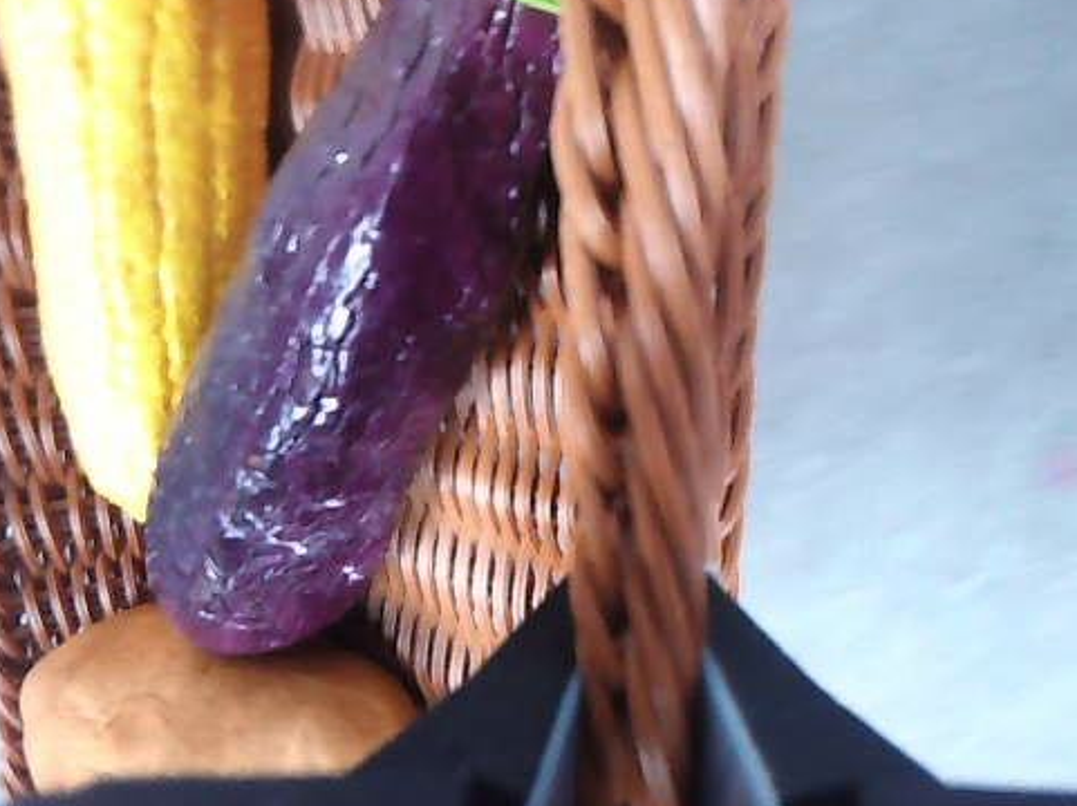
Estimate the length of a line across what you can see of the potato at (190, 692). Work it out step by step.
Real span: about 8.1 cm
Edge pixels: (24, 703), (397, 679)
Span in pixels = sqrt((397 - 24)^2 + (703 - 679)^2) = 374 px
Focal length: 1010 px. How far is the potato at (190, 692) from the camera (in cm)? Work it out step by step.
Distance = focal length * real span / span in pixels = 1010 * 8.1 / 374 = 21.9 cm
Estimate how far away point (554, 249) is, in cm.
16.7
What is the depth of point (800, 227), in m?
0.287
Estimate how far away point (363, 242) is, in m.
0.150
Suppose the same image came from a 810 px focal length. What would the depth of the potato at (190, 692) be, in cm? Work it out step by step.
Distance = focal length * real span / span in pixels = 810 * 8.1 / 374 = 17.5 cm
